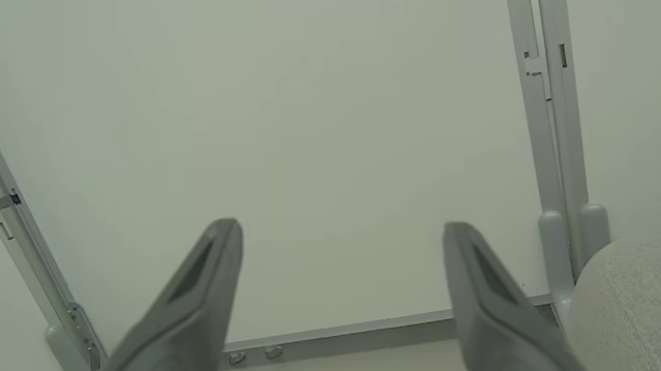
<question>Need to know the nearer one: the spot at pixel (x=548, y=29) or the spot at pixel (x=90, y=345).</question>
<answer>spot at pixel (x=548, y=29)</answer>
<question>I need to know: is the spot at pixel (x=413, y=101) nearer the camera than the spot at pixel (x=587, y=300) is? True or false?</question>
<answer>False.</answer>
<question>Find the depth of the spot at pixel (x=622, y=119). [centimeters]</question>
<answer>77.0</answer>
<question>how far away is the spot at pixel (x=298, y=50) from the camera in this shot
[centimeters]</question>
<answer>81.6</answer>
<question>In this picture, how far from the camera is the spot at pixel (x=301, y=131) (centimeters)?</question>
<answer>86.0</answer>
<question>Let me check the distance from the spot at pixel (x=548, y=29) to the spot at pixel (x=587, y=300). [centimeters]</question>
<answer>42.8</answer>
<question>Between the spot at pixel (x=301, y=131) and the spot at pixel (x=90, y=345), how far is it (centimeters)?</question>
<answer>65.5</answer>
